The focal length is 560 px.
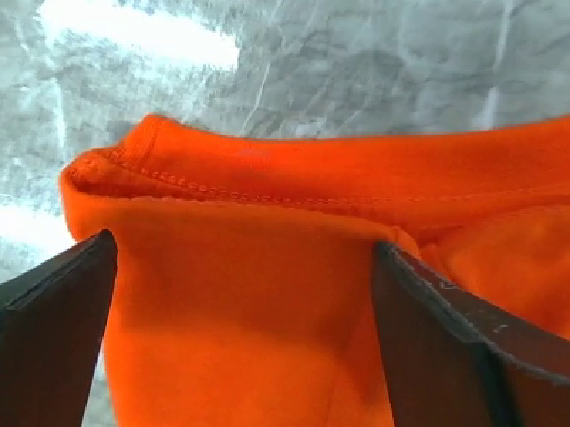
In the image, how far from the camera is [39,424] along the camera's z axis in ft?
0.34

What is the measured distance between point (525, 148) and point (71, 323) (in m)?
0.13

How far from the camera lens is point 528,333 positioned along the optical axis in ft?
0.29

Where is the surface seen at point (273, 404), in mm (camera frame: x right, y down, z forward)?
(-4, 60, 179)

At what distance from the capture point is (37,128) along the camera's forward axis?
165mm

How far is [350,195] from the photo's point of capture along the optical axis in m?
0.17

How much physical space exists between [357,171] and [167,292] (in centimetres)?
6.8

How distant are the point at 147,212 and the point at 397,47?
0.284 feet

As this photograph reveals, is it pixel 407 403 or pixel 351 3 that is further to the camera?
pixel 351 3

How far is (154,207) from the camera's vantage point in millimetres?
161

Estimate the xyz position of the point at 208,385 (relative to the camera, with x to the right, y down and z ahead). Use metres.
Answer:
(-0.024, 0.054, 0.178)

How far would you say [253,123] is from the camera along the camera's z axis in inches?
6.47

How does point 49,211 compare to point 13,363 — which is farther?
point 49,211

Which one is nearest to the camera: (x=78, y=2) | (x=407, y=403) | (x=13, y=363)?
(x=13, y=363)

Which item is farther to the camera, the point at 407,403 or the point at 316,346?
the point at 316,346

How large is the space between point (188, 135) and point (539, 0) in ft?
0.35

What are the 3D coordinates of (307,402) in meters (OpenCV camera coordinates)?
(0.007, 0.059, 0.179)

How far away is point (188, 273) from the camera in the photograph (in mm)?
167

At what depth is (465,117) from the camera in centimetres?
16.4

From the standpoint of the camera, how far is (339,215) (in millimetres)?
165

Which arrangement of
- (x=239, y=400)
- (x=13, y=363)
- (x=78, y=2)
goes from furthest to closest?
(x=239, y=400), (x=78, y=2), (x=13, y=363)

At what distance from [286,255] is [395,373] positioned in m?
0.05

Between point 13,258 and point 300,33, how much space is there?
114 millimetres
